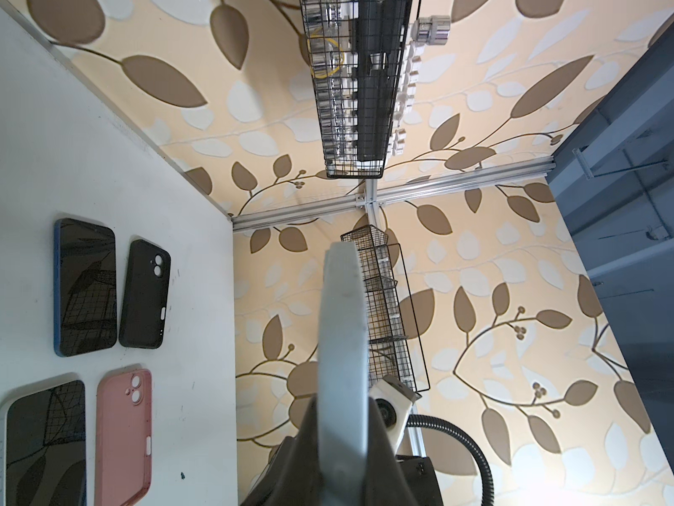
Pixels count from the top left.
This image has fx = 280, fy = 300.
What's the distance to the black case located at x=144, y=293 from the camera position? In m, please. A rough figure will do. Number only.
0.44
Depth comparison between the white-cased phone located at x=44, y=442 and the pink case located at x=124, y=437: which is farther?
pink case
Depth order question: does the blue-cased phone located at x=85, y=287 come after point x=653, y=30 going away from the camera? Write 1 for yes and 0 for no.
0
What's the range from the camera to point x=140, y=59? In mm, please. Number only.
414
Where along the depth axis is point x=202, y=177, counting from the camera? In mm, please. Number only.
666
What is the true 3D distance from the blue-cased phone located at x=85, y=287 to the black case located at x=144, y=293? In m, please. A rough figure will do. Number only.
0.09
